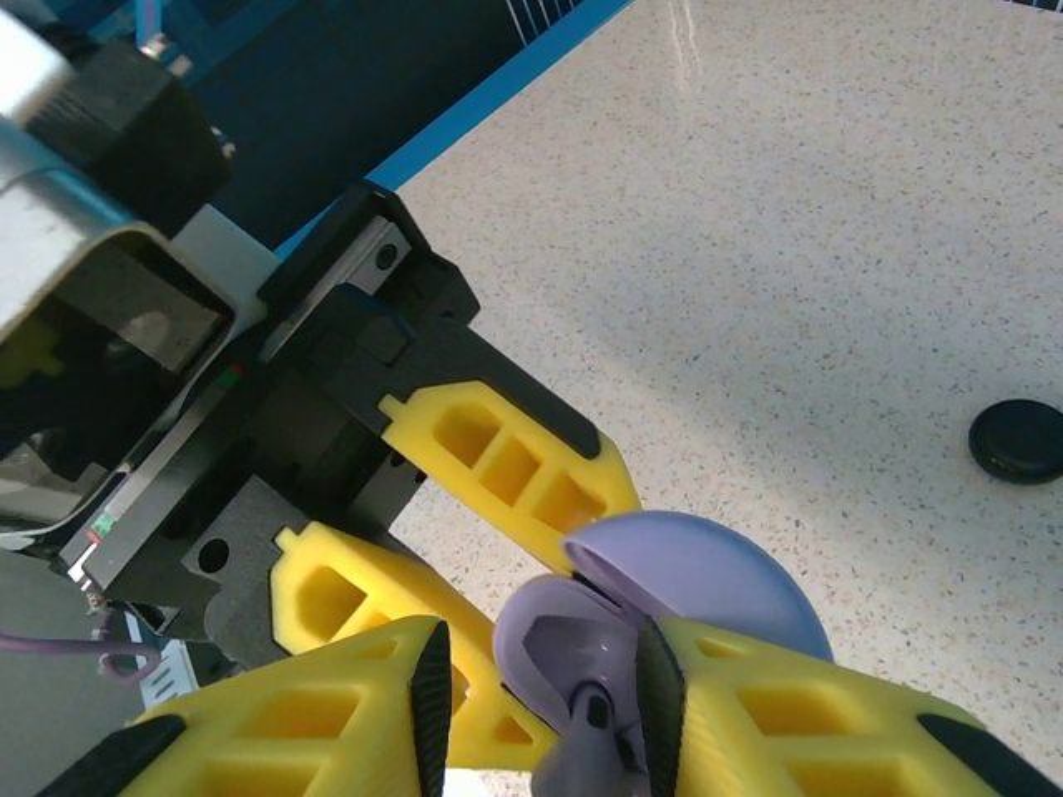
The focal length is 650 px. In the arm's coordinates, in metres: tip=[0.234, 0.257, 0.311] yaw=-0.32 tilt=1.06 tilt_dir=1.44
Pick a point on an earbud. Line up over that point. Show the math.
Earbud: pixel (597, 738)
Spot straight below the gripper: (564, 660)
Offset right in the picture ~ 0.005 m
Offset up in the picture ~ -0.012 m
Picture right, in the arm's axes = (cos(yaw), sin(yaw)) = (cos(-0.32), sin(-0.32)) = (0.949, -0.315)
Picture up, in the arm's axes = (-sin(yaw), cos(yaw)) = (0.315, 0.949)
Move = offset right * picture right + offset up * picture up = 0.005 * (0.949, -0.315) + (-0.012) * (0.315, 0.949) = (0.001, -0.013) m
New position = tip + move = (0.234, 0.257) + (0.001, -0.013) = (0.235, 0.244) m
Length of the move = sqrt(0.001**2 + (-0.013)**2) = 0.013 m
Lined up before the move (within 0.02 m)? 0.013 < 0.02, so yes
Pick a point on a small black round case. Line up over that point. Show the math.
Small black round case: pixel (1017, 439)
Spot straight below the gripper: (564, 660)
Offset right in the picture ~ 0.178 m
Offset up in the picture ~ 0.150 m
Picture right, in the arm's axes = (cos(yaw), sin(yaw)) = (cos(-0.32), sin(-0.32)) = (0.949, -0.315)
Picture up, in the arm's axes = (-sin(yaw), cos(yaw)) = (0.315, 0.949)
Move = offset right * picture right + offset up * picture up = 0.178 * (0.949, -0.315) + 0.150 * (0.315, 0.949) = (0.216, 0.086) m
New position = tip + move = (0.234, 0.257) + (0.216, 0.086) = (0.450, 0.343) m
Length of the move = sqrt(0.216**2 + 0.086**2) = 0.232 m
Lined up before the move (within 0.02 m)? 0.232 >= 0.02, so no
